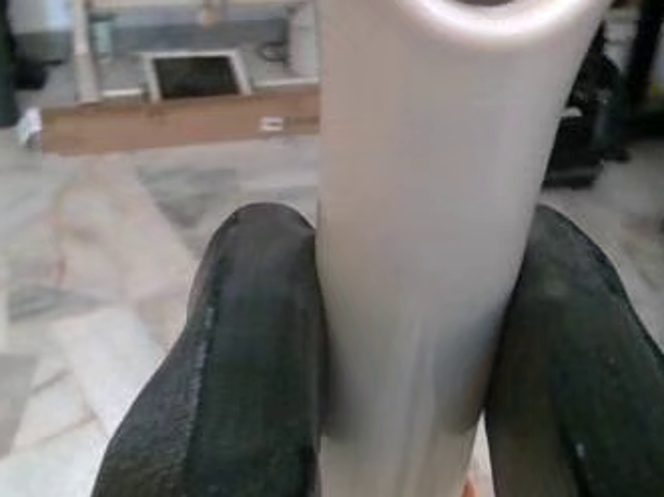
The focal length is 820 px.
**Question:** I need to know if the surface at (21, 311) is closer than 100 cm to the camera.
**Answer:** No

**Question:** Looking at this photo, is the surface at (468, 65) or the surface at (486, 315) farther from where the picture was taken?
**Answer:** The surface at (486, 315)

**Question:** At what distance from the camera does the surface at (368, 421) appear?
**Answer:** Around 8.9 cm

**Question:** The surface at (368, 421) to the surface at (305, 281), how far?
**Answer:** Around 1.8 cm

